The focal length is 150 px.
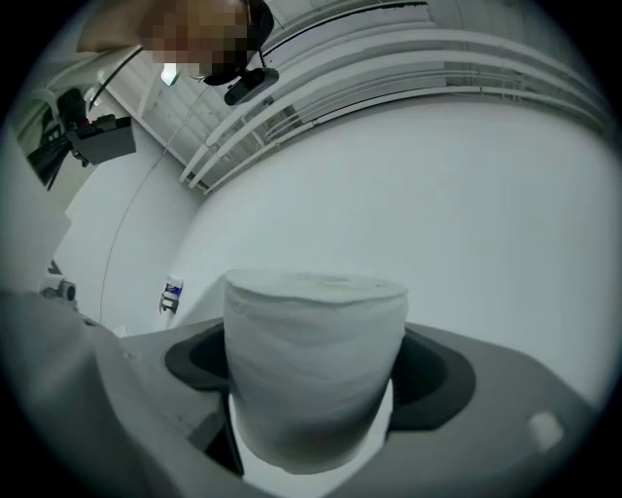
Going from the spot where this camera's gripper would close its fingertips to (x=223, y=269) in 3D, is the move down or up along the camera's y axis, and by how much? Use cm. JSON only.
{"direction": "down", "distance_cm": 5.6}

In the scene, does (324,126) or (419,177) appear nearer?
(419,177)

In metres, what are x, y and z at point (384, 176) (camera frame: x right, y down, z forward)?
(0.244, -0.237, 0.438)

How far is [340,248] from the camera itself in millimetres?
388

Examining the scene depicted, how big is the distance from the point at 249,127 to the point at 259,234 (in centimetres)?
117.1

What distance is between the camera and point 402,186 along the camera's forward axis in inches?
15.05

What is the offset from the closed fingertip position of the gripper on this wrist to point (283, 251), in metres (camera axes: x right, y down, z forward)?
(-0.089, -0.038, 0.383)

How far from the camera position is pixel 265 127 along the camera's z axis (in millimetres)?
1165

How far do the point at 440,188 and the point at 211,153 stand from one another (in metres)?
2.180

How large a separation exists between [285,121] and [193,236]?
1.383 meters

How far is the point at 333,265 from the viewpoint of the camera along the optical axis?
0.372 metres

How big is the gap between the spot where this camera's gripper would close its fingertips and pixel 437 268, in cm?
29.8

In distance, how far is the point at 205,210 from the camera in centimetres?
144.6

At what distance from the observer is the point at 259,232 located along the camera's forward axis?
0.626 meters

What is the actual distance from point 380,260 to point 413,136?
0.585 meters

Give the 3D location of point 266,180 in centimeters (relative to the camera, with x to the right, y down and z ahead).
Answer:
(-30.0, -44.4, 90.8)

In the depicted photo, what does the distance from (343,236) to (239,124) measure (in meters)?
1.652

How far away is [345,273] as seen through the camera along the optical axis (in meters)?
0.345

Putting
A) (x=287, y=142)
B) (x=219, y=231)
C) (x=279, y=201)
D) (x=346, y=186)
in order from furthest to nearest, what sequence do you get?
(x=287, y=142)
(x=219, y=231)
(x=279, y=201)
(x=346, y=186)

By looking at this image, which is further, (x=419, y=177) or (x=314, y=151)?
(x=314, y=151)

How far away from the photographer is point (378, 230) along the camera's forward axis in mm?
358

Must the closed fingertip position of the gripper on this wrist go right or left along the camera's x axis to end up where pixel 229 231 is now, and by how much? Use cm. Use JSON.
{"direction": "left", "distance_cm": 47.4}

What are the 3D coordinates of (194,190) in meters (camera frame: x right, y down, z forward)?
(-1.758, -0.855, 1.785)

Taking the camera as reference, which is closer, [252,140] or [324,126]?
[324,126]

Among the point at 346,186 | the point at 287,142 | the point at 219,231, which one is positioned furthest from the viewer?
the point at 287,142

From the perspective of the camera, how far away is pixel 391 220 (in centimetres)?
35.3

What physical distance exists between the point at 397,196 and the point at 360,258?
217 mm
